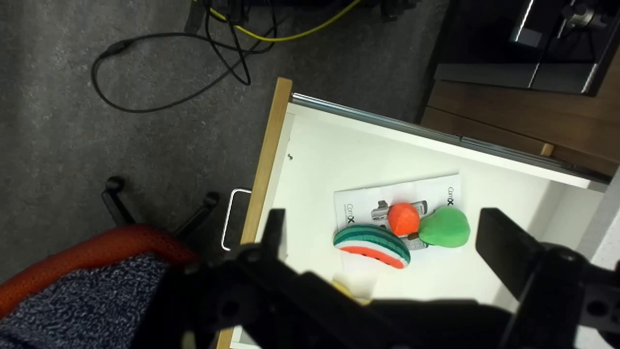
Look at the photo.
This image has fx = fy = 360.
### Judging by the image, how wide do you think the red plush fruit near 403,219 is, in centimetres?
4.9 cm

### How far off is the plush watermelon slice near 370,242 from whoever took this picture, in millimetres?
556 mm

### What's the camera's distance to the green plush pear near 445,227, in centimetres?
56.0 cm

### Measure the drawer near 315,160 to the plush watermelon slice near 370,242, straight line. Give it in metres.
0.156 m

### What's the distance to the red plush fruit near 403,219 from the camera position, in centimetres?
55.9 cm

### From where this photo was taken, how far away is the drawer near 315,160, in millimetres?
565 mm

